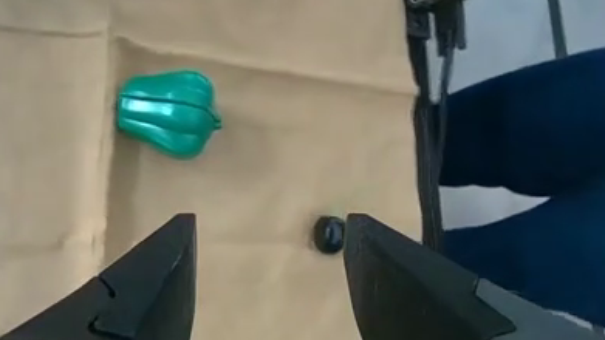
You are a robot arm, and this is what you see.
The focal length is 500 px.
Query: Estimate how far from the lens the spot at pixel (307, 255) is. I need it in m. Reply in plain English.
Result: Depth: 0.328 m.
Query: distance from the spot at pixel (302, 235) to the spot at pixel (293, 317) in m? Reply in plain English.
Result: It's about 0.051 m.
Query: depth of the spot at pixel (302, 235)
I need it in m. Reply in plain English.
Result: That's 0.329 m.
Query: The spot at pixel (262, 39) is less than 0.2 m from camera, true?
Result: no
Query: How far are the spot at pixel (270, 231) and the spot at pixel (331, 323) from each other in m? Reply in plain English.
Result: About 0.074 m.
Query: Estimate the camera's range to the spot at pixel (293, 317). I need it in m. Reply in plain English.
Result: That's 0.318 m.
